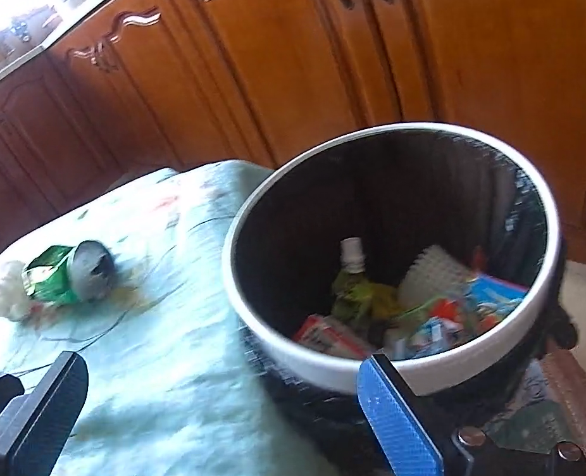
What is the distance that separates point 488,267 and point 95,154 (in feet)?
5.424

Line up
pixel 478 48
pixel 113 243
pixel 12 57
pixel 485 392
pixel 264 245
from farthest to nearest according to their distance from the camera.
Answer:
pixel 12 57
pixel 478 48
pixel 113 243
pixel 264 245
pixel 485 392

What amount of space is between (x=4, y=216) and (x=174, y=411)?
1.539 metres

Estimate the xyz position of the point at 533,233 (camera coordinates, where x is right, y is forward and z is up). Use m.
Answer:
(0.140, 0.194, 0.003)

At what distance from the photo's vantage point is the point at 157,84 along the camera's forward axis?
101.5cm

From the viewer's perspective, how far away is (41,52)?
4.044ft

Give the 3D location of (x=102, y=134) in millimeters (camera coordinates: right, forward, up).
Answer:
(-795, 1479, 454)

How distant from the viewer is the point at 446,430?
2.99 inches

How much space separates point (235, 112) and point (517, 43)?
0.673 metres

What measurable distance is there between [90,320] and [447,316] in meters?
0.259

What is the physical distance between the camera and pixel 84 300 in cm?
26.5

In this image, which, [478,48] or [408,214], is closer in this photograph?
[408,214]

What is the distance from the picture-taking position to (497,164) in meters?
0.231

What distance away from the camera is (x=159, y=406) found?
0.187 m

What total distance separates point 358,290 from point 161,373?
16.9 cm

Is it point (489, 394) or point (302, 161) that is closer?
point (489, 394)

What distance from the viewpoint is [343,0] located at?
1.797ft

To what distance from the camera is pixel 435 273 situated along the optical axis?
11.90 inches

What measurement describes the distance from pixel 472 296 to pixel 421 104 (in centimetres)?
48.2

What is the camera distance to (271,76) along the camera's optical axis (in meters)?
0.774

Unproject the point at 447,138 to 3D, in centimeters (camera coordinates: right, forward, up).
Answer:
(11.3, 25.7, 7.0)

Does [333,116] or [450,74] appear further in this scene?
[333,116]

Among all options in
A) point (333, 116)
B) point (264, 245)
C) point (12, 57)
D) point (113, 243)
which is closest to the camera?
point (264, 245)
